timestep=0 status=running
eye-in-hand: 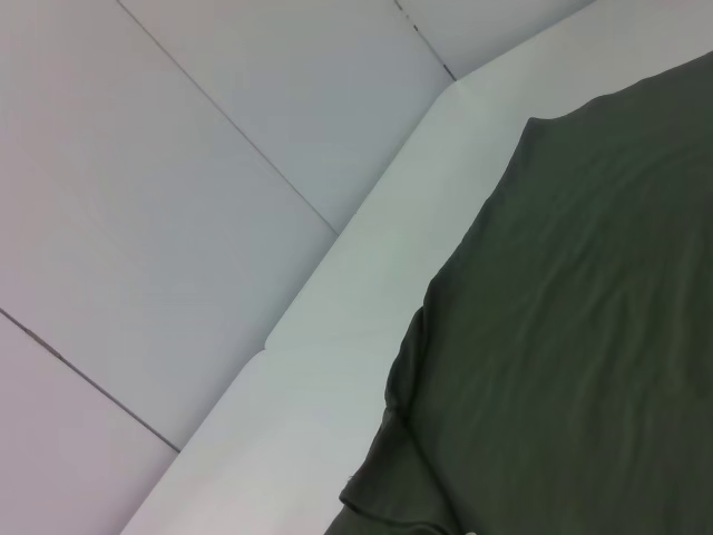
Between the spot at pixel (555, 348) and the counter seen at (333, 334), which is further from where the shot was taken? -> The counter seen at (333, 334).
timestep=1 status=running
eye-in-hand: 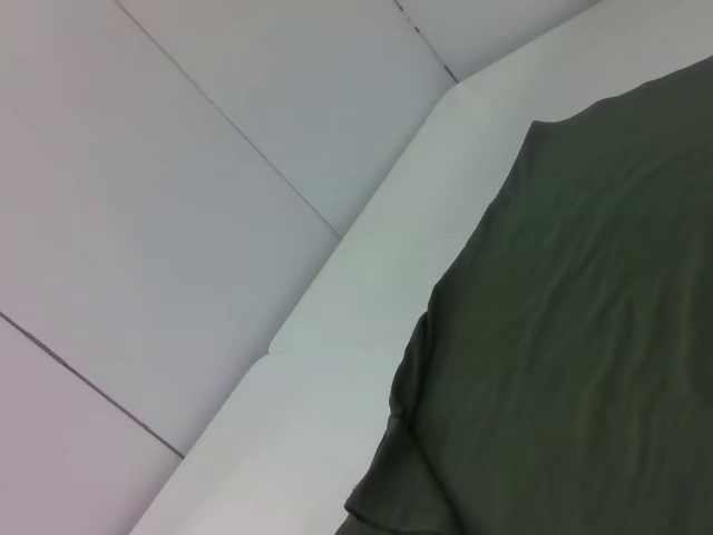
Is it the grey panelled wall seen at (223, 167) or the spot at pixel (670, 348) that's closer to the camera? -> The spot at pixel (670, 348).
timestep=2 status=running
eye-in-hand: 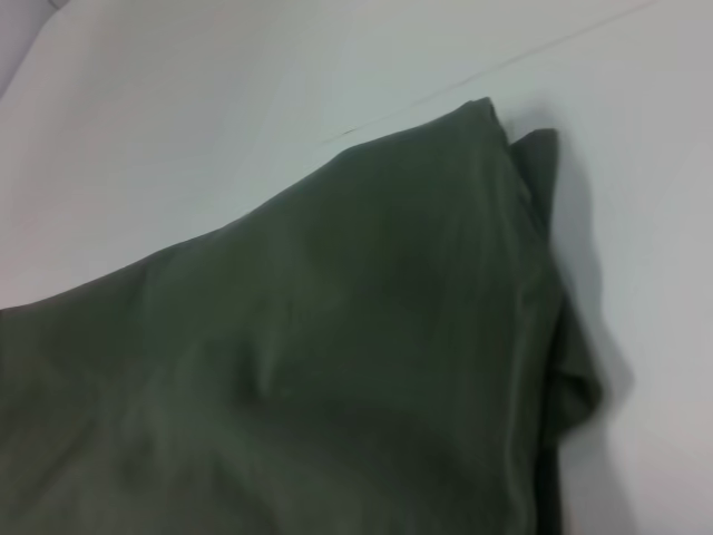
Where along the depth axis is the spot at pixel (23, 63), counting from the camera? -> 1071 mm.
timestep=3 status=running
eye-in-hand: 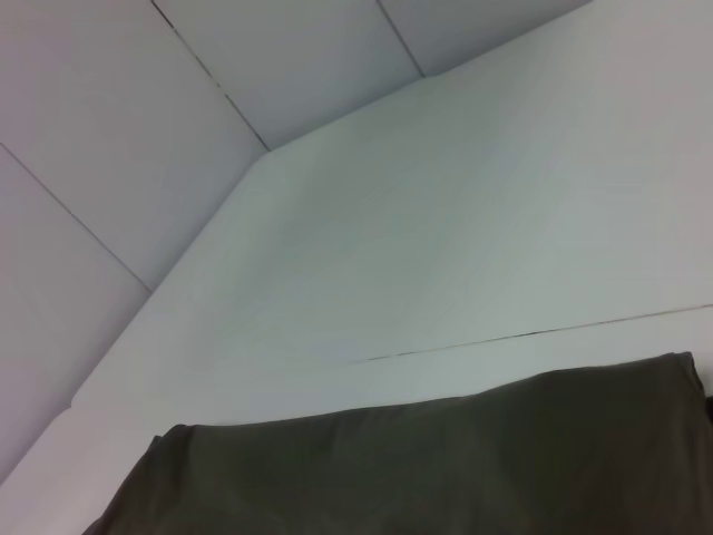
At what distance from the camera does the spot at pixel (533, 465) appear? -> 366 mm.
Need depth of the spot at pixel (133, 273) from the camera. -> 1074 mm.
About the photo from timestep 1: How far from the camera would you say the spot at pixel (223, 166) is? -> 921 mm.
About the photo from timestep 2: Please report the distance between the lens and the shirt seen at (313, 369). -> 305 mm.
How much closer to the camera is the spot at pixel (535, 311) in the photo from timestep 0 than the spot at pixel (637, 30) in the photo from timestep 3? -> 232 mm.
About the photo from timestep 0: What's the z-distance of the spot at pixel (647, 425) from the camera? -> 356 mm.
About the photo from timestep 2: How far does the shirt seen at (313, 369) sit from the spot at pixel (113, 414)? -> 167 mm.
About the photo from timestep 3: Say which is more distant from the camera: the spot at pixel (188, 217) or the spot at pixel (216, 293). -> The spot at pixel (188, 217).
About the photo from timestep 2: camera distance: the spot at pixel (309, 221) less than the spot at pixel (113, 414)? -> Yes.
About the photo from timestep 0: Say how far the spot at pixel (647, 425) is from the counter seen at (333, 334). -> 434 mm.
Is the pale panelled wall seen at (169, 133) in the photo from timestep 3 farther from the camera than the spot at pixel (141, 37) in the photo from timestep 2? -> Yes.
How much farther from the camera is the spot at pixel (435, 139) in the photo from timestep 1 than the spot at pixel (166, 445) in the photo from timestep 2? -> 673 mm.
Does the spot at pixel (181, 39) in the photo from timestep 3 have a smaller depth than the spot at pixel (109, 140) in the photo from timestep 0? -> No.
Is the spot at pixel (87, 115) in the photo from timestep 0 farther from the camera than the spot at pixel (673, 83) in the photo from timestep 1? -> Yes.
